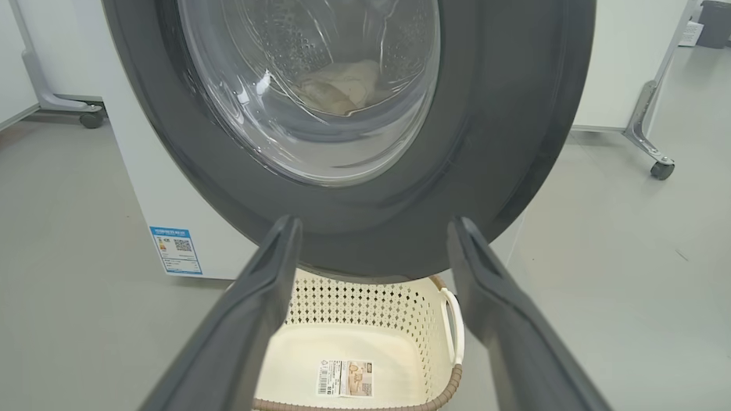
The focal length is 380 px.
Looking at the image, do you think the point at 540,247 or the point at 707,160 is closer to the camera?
the point at 540,247

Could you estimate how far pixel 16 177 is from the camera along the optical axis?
1011 mm

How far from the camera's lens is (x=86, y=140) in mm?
1185

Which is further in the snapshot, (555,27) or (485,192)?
(485,192)

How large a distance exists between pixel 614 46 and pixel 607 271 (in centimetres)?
68.5

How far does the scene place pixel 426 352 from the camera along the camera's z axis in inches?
22.88

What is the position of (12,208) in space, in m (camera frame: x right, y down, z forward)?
(-0.840, 0.008, 0.903)

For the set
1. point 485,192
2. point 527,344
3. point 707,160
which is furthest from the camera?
point 707,160

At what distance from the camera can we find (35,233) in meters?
0.84

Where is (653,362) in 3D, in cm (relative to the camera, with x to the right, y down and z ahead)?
(46.9, 25.6, 62.5)

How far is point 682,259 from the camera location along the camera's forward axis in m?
0.82

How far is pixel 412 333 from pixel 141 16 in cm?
56.1

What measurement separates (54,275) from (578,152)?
1.40 meters

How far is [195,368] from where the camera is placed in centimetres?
6.8

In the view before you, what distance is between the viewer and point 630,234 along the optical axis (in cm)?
89.0

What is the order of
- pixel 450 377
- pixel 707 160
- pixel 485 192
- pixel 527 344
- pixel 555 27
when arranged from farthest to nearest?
pixel 707 160 → pixel 450 377 → pixel 485 192 → pixel 555 27 → pixel 527 344

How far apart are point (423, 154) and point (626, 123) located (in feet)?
4.00

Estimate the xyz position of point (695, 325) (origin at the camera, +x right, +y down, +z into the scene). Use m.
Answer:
(0.599, 0.220, 0.686)

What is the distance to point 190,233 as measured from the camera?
0.64 meters

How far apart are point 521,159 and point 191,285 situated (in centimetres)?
66.8

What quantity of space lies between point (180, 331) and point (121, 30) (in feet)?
1.56

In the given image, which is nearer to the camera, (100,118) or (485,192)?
(485,192)

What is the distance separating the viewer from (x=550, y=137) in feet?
0.76
